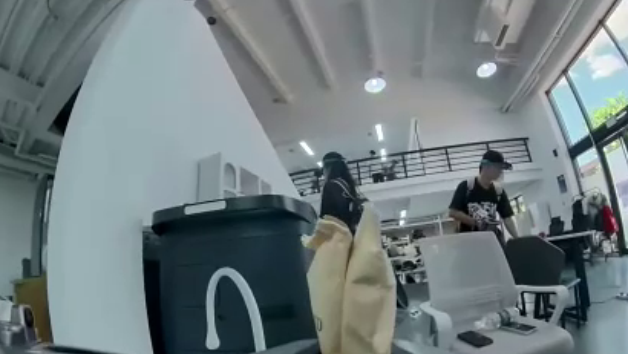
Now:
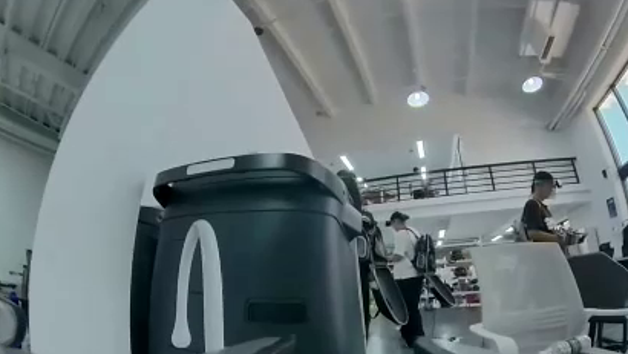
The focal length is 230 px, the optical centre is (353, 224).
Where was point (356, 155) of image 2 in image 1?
[315, 140]
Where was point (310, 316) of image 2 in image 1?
[295, 312]
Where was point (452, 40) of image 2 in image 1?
[409, 26]
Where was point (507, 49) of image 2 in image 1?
[463, 35]
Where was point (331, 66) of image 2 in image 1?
[287, 53]
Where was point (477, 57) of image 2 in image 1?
[433, 43]
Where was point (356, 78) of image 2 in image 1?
[312, 64]
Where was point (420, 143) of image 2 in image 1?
[378, 126]
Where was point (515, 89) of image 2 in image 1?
[470, 74]
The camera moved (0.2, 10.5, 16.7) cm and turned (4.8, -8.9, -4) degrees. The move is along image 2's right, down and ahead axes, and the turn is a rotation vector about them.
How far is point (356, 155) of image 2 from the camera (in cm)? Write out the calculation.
In image 1: (315, 140)
Lens distortion: small
Without the rotation = (315, 140) rotated by (-4.8, 8.9, 4) degrees = (357, 161)
Parallax in y = 161 - 155 = 6 px, too small to triangulate
Estimated depth ≈ 606.2 cm
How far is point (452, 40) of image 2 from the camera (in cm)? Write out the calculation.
In image 1: (409, 26)
Lens distortion: too large to triangulate
Estimated depth ≈ 374.9 cm
